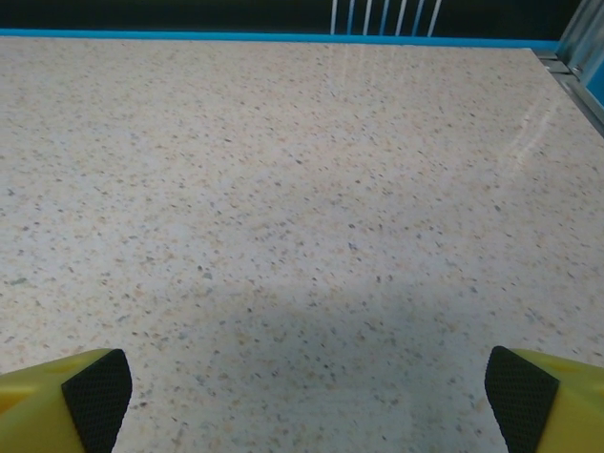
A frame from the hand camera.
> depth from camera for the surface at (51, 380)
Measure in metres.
0.071m, roughly.
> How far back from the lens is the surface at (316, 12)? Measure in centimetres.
38.9cm from the camera.
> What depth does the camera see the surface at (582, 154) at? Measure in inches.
About 11.2in from the camera.
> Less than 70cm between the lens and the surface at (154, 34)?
yep
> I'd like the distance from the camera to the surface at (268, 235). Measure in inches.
Maybe 8.9in.
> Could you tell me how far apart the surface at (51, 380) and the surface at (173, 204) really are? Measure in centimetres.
About 17.5cm, straight-line.
